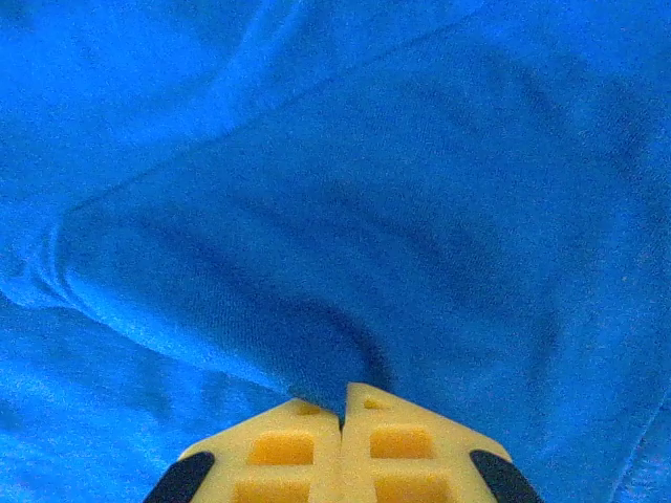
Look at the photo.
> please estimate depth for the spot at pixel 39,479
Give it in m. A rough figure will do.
0.14 meters or so.
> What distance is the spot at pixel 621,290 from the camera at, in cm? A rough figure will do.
It's 11 centimeters away.
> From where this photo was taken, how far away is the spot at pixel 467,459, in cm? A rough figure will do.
Approximately 6 centimeters.
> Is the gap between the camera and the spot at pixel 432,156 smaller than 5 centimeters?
no
